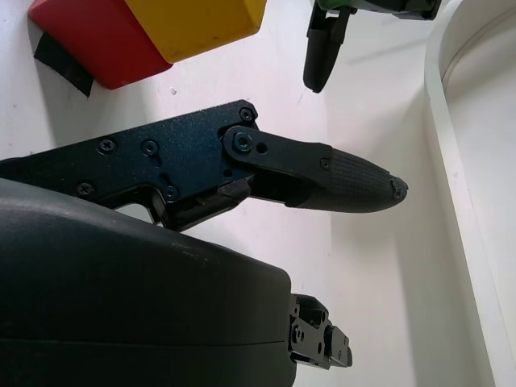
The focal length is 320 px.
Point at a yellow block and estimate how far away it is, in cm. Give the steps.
Pixel: (185, 28)
Edge pixels: (145, 31), (257, 31)
Size in pixels = 257 − 145 = 112 px
Real size ≈ 5.1 cm
Depth = focal length × real size / size in pixels = 320 × 5.1 / 112 = 14.6 cm
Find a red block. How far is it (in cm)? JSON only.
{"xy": [99, 31], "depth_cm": 14.4}
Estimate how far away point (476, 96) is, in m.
0.726
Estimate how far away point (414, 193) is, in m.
0.695
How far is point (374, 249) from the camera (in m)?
0.683
